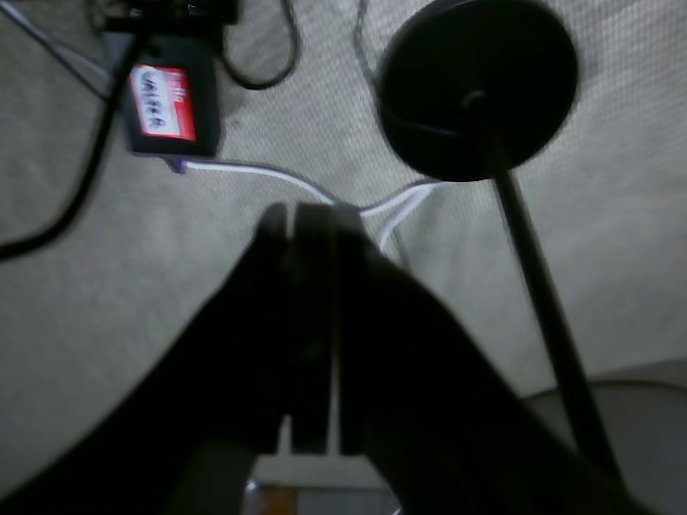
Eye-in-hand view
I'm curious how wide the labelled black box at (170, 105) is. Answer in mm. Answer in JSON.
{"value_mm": 97}
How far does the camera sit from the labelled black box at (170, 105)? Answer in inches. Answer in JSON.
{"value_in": 22.3}
